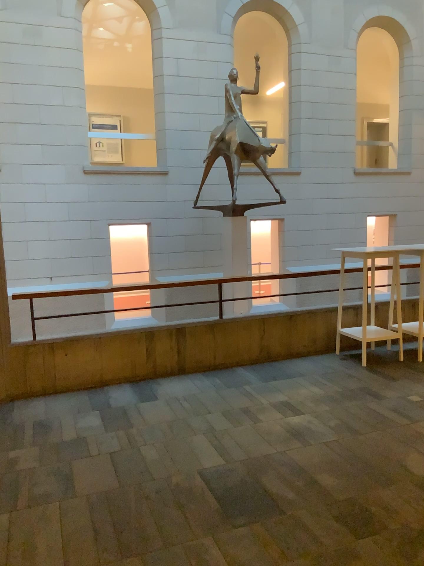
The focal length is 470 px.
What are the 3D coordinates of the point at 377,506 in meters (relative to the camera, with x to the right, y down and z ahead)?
(0.88, 1.21, 2.48)

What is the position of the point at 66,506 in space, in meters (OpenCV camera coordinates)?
(-0.79, 1.25, 2.56)

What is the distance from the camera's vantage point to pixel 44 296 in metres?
4.28

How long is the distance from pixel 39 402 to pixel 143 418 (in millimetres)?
1030

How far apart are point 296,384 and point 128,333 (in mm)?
1668

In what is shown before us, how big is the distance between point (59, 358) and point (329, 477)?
264 centimetres

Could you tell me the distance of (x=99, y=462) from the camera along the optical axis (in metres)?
3.02

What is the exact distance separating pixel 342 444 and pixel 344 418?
0.44 metres

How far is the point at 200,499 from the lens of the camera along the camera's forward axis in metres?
2.57

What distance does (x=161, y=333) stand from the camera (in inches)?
185

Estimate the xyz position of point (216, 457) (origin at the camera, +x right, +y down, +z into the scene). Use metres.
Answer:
(0.03, 1.17, 3.03)

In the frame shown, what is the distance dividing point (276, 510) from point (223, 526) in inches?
12.1

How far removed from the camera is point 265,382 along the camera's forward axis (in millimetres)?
4402

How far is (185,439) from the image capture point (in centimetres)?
329

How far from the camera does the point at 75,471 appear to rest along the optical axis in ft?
9.58

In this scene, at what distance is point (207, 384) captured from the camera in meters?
4.41

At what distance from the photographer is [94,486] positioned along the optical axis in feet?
9.00
